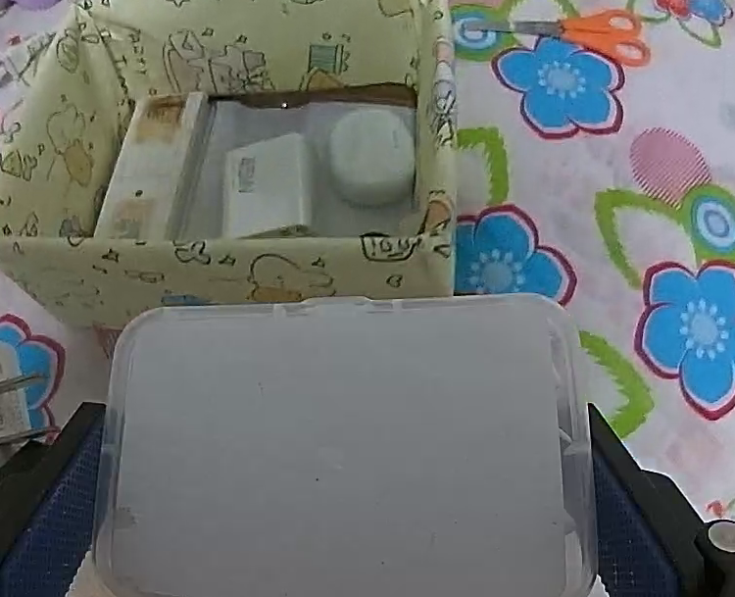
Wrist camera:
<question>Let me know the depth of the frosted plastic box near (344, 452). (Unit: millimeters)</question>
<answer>About 95 mm from the camera.</answer>
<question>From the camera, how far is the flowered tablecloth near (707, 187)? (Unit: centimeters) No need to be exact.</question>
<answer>That's 31 cm.</answer>
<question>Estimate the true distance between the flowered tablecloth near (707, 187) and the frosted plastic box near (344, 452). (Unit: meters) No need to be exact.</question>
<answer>Roughly 0.31 m.</answer>
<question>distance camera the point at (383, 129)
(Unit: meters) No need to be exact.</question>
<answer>Roughly 0.30 m from the viewpoint.</answer>
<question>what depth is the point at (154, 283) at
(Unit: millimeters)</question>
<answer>The camera is 221 mm from the point at (154, 283).</answer>
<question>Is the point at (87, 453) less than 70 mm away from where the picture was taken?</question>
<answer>No</answer>
